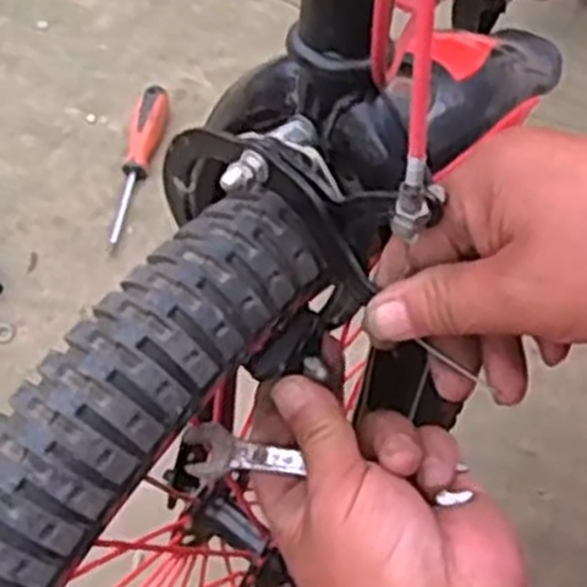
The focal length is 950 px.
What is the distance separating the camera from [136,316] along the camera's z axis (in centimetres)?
34.1

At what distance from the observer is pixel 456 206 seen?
316 millimetres

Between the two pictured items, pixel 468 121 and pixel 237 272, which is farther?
pixel 468 121

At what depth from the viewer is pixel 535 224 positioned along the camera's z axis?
0.292 metres

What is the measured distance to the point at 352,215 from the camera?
339 millimetres

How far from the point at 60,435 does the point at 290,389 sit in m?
0.099

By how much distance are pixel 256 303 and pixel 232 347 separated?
1.9 cm

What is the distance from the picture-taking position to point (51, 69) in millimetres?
1088

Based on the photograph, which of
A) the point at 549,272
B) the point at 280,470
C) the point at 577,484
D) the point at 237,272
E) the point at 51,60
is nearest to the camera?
the point at 549,272

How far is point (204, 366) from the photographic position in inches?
13.44

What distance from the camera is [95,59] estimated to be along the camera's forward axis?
1.088 meters

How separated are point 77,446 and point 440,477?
5.72 inches

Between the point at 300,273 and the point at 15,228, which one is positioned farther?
the point at 15,228

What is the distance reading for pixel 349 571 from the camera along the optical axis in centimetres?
34.8

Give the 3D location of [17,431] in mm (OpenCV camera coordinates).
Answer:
(-91, 46, 327)

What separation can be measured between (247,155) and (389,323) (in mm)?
79

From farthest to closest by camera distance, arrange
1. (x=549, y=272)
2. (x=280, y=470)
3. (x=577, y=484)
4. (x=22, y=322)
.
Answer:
(x=22, y=322) > (x=577, y=484) > (x=280, y=470) > (x=549, y=272)

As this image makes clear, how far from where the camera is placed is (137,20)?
1.105 meters

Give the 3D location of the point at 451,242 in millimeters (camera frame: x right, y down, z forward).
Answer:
(55, -18, 324)

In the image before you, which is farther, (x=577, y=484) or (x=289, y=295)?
(x=577, y=484)

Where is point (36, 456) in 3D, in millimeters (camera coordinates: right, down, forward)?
(-84, 54, 323)

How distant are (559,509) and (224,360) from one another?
0.547 meters

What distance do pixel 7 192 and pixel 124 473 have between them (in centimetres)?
72.6
